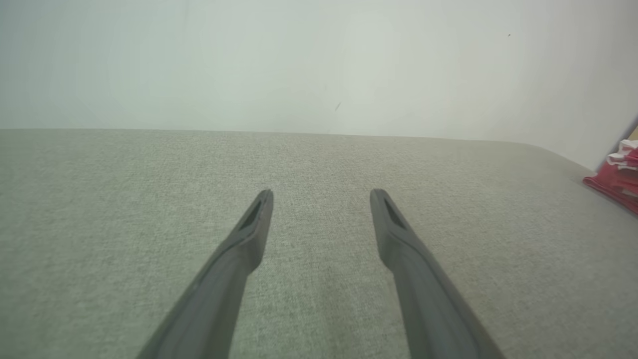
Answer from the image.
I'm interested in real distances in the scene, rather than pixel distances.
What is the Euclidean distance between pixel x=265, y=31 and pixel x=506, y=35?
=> around 53.5 cm
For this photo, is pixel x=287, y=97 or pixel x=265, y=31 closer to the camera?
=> pixel x=265, y=31
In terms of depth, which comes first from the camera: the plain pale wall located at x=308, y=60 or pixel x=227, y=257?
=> pixel x=227, y=257
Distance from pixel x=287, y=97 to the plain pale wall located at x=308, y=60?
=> around 7.9 cm
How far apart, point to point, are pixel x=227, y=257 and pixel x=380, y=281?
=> around 9.7 cm
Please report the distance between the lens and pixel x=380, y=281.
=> around 14.0 cm
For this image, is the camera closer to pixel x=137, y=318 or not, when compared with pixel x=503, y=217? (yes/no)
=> yes
